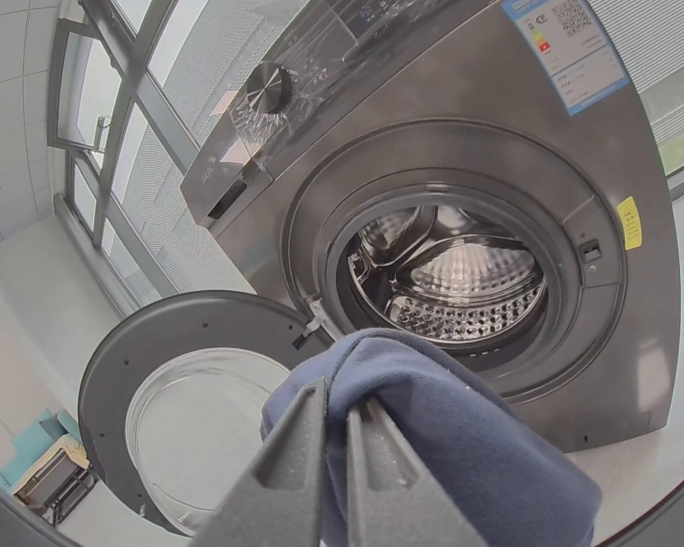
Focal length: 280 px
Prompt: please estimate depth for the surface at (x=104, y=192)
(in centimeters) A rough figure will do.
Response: About 210 centimeters.

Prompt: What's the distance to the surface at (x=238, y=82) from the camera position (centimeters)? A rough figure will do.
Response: The surface at (x=238, y=82) sits about 105 centimeters away.

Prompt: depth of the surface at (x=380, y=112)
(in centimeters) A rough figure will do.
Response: 24 centimeters, roughly.

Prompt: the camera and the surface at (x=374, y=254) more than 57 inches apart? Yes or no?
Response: No

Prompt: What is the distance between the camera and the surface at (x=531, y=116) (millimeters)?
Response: It's about 185 millimeters away.

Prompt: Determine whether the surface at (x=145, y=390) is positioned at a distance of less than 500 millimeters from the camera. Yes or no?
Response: Yes

